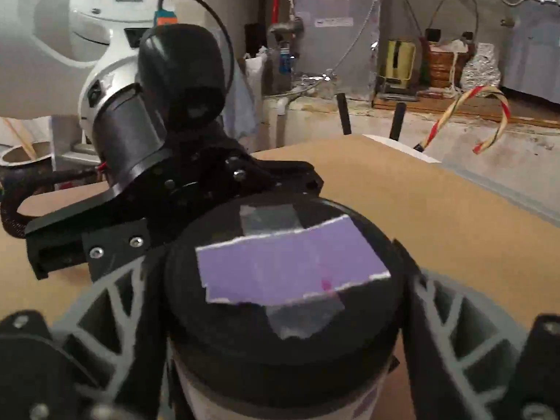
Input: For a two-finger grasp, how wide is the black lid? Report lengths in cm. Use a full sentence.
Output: The estimated width of the black lid is 6.3 cm.
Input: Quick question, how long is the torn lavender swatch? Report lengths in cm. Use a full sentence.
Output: The physical length of the torn lavender swatch comes to roughly 5.2 cm.
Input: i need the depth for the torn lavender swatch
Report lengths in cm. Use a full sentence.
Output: In camera coordinates, the torn lavender swatch has a depth of 9.9 cm.
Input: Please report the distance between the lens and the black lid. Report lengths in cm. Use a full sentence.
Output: From the lens, the black lid is about 9.0 cm away.
